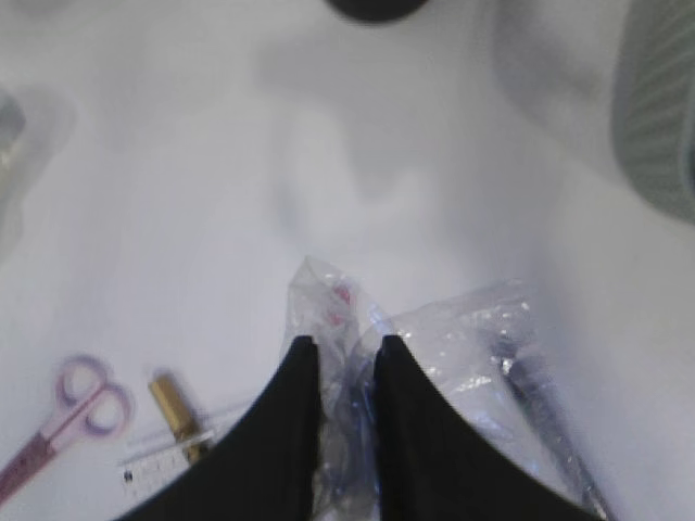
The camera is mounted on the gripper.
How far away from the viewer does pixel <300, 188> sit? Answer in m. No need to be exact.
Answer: About 0.33 m.
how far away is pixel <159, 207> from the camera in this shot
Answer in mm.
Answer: Roughly 336 mm from the viewpoint.
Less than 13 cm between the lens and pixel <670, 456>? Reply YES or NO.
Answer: NO.
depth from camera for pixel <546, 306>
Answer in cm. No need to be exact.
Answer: 32 cm, roughly.
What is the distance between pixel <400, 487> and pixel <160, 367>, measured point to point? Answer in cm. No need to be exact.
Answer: I get 30 cm.
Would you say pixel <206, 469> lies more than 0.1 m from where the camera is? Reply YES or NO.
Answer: NO.
